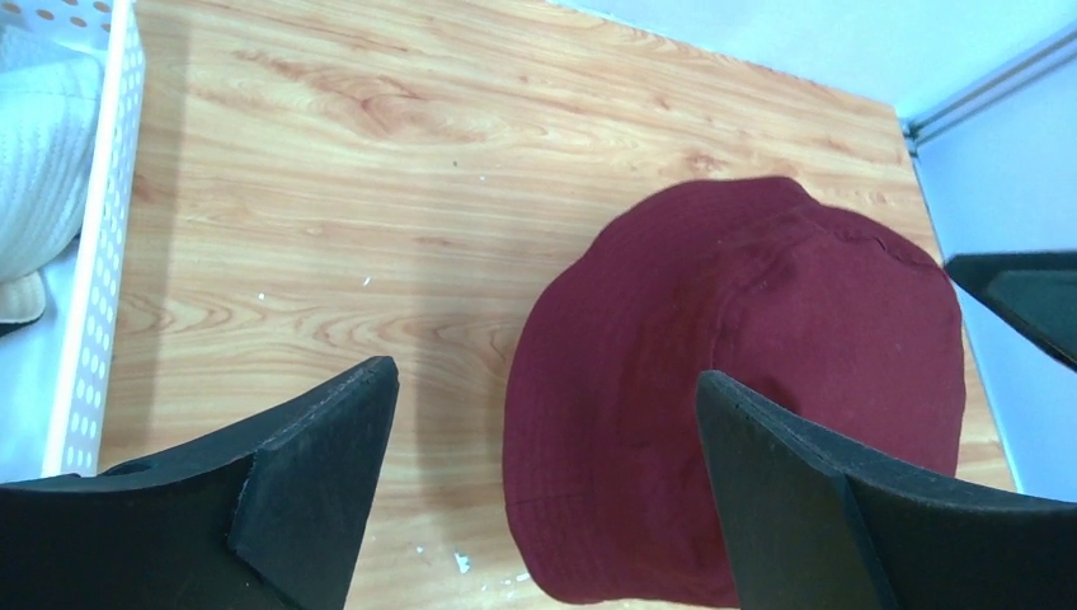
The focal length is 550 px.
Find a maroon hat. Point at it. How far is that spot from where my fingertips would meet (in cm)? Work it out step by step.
Where the fingertips would meet: pixel (545, 378), depth ≈ 14.9 cm
Maroon hat: pixel (742, 280), depth ≈ 21.0 cm
Forward = object depth - fingertip depth = 21.0 - 14.9 = 6.1 cm
Right of the fingertips ≈ 7.5 cm
Down from the fingertips ≈ -3.0 cm
Straight-line distance = √(forward² + right² + down²) = √(6.1² + 7.5² + (-3.0)²) = 10.1 cm
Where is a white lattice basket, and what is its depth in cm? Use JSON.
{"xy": [76, 337], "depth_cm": 22.6}
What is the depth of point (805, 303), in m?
0.202
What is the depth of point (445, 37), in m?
0.456
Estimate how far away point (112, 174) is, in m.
0.275
